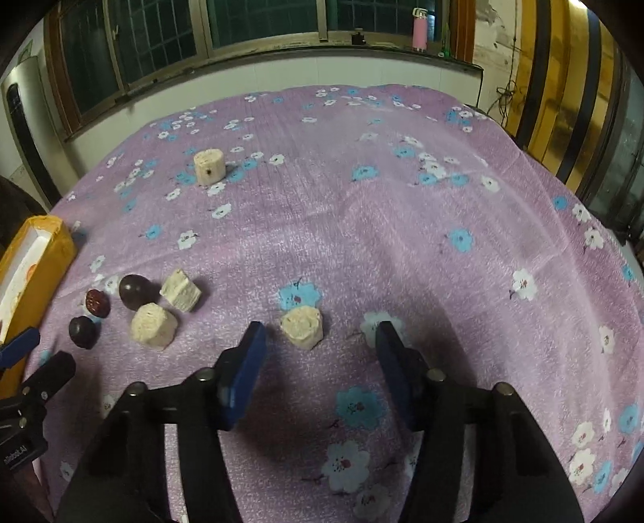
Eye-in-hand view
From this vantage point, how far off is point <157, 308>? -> The camera is 0.119m from point <157, 308>.
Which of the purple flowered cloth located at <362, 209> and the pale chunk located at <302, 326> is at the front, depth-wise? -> Pretty sure it's the pale chunk.
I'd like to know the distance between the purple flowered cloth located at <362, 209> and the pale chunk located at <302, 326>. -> Somewhere around 0.093m.
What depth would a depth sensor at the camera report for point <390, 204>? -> About 0.163m.
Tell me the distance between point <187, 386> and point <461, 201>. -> Approximately 0.209m.
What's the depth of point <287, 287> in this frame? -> Depth: 0.139m.
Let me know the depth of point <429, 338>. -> Looks like 0.112m.
